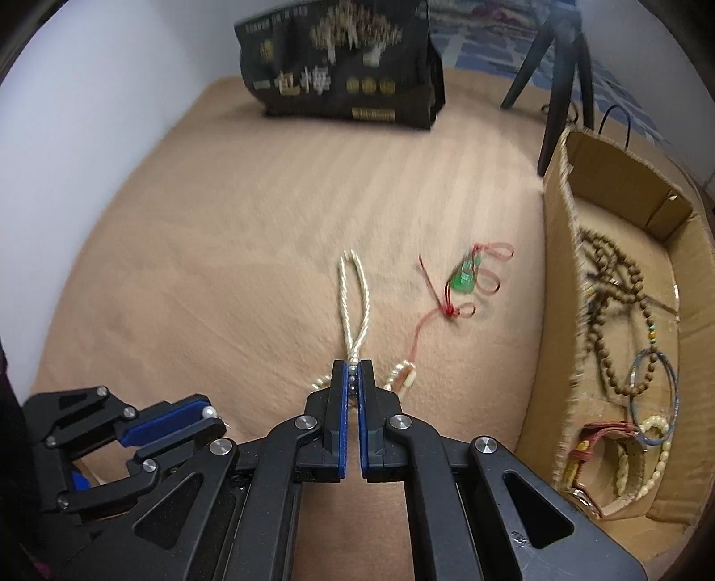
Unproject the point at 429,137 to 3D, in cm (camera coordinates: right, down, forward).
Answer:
(7.2, -14.9, 22.0)

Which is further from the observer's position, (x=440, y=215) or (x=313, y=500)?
(x=440, y=215)

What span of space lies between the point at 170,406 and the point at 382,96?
0.29 metres

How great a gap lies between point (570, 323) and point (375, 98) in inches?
9.74

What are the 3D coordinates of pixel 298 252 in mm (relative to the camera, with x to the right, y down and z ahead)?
(-37, -31, 188)

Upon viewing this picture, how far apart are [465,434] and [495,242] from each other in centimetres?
12.1

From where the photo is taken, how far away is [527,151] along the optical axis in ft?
0.65

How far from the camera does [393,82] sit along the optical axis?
0.19m

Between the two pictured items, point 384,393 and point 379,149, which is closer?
point 384,393

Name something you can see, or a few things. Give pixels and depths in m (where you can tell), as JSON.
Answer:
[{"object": "pearl necklace", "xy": [352, 290]}, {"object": "cardboard box", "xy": [553, 250], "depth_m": 0.129}]

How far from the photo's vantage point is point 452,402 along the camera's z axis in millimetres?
130

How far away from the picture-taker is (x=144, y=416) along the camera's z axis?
99 millimetres

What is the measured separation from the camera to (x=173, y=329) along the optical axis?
0.601 ft

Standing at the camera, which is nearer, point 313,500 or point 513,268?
point 313,500

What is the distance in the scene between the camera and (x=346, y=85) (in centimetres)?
21.5

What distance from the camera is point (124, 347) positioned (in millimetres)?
188

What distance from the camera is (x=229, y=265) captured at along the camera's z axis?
0.20 metres

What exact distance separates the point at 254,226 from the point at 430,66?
0.21 m
